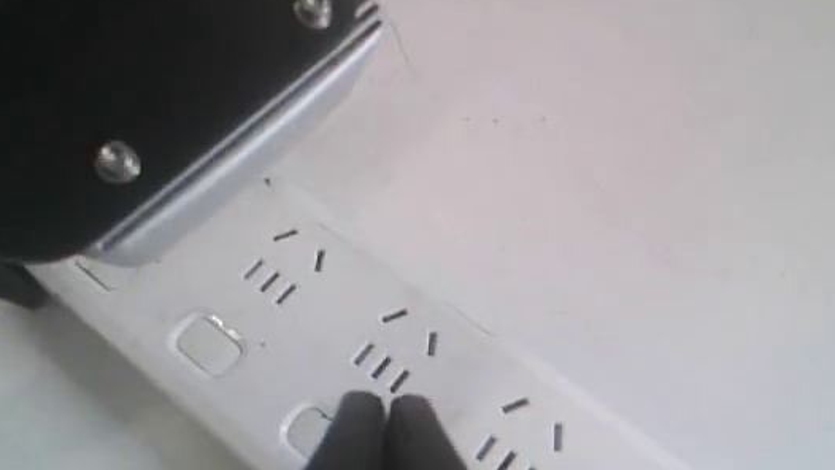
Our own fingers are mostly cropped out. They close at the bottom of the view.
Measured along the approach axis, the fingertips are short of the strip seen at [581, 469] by 70 mm.
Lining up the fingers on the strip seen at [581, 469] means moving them 52 mm to the right and 52 mm down.
